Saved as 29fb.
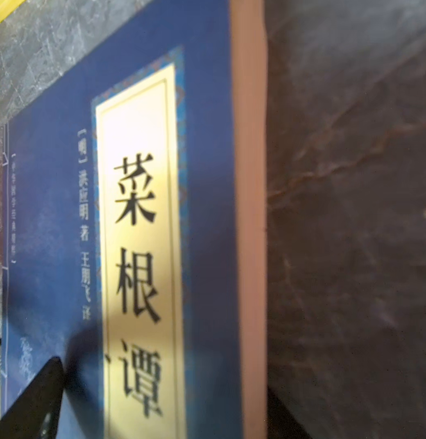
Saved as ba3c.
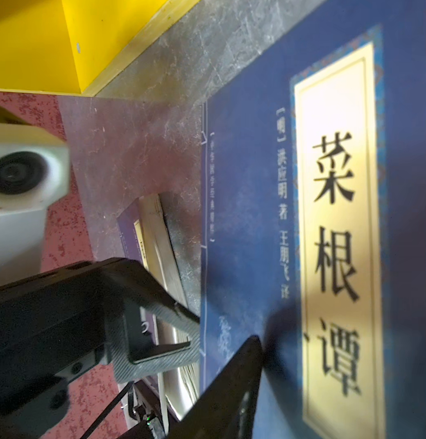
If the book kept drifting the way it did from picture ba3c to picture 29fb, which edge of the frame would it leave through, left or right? left
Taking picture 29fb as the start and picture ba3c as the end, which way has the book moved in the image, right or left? right
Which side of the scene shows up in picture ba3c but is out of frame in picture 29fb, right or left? left
